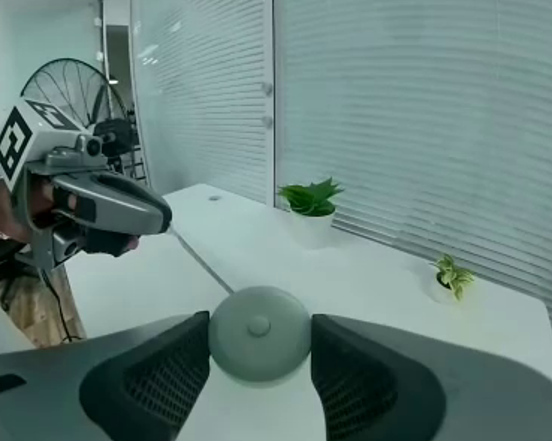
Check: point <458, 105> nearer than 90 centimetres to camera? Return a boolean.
true
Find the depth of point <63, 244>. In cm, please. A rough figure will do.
16 centimetres
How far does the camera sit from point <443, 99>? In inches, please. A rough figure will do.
15 inches
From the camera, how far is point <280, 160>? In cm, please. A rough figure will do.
70 centimetres
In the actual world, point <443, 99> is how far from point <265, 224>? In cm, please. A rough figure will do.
54 centimetres
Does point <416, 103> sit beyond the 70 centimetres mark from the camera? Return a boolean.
false
